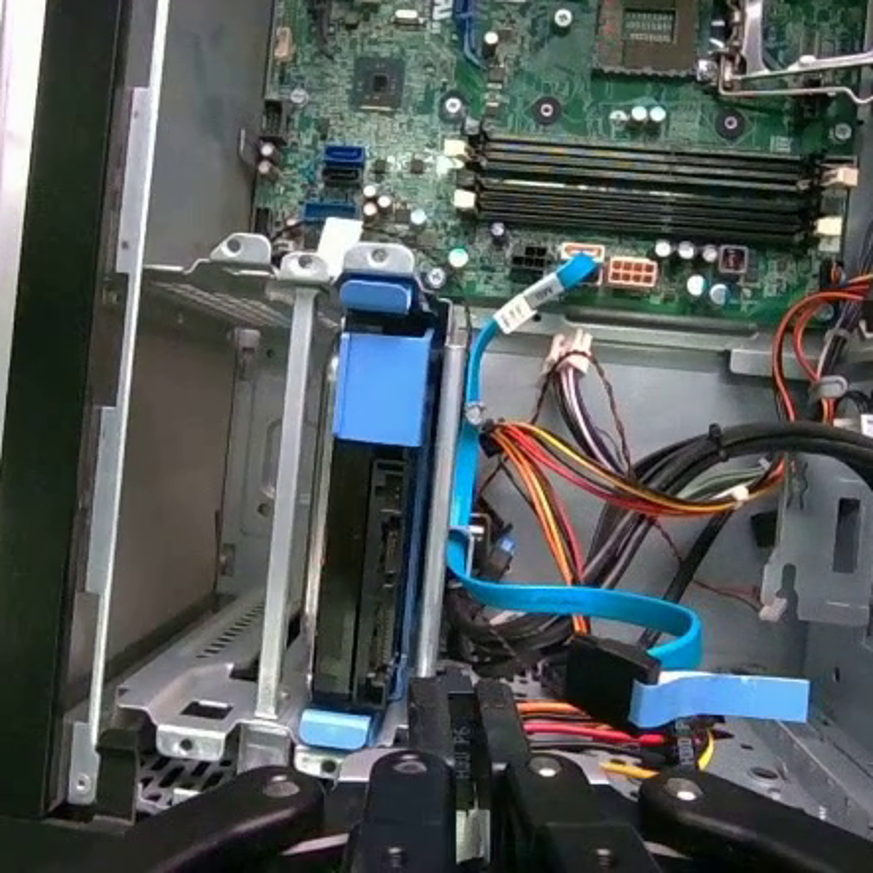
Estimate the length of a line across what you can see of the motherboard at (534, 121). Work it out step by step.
Actual size ~ 24.2 cm
Edge pixels: (263, 119), (856, 124)
Apparent size = sqrt((856 - 263)**2 + (124 - 119)**2) = 593 px
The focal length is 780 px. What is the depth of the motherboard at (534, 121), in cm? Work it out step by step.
Depth = focal length * actual size / apparent size = 780 * 24.2 / 593 = 31.8 cm
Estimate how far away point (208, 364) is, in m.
0.310
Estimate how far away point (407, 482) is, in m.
0.193
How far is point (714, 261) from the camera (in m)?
0.314
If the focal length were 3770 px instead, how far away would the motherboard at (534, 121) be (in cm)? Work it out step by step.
Depth = focal length * actual size / apparent size = 3770 * 24.2 / 593 = 153.9 cm
